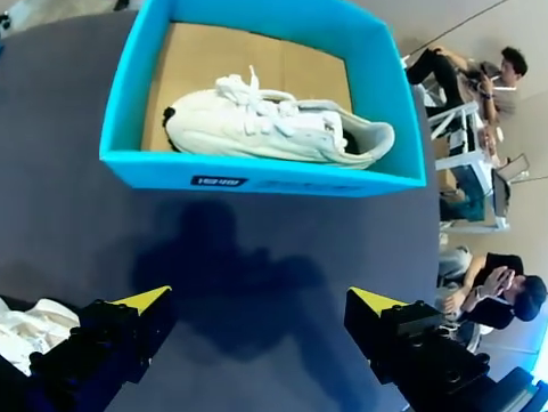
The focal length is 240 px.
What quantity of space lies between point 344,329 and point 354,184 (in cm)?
27.2

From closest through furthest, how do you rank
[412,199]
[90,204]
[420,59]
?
[90,204], [412,199], [420,59]

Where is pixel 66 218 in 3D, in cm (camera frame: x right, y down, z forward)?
(-27.3, 1.7, 23.0)

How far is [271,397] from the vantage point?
1.042ft

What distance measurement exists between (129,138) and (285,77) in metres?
0.28

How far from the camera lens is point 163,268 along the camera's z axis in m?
0.28

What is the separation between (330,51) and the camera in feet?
1.33

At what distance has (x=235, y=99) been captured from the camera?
251 millimetres

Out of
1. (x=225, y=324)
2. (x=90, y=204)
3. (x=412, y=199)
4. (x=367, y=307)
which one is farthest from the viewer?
(x=412, y=199)

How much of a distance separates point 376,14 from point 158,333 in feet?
6.84

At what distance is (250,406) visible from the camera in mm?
302

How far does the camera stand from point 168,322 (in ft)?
0.30

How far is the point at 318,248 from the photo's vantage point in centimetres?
36.8

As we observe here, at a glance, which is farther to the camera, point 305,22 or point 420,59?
point 420,59

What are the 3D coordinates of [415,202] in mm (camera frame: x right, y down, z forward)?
(322, -7, 480)

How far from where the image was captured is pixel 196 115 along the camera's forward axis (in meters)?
0.24

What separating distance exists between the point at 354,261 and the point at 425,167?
0.33 meters

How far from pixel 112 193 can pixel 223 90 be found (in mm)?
192

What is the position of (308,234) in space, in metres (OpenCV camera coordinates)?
(0.052, 0.043, 0.363)

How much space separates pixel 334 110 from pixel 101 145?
26.1 cm

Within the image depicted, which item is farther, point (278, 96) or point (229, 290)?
point (229, 290)

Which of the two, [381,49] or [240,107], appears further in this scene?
[381,49]

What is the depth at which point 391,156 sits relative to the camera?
34.1cm
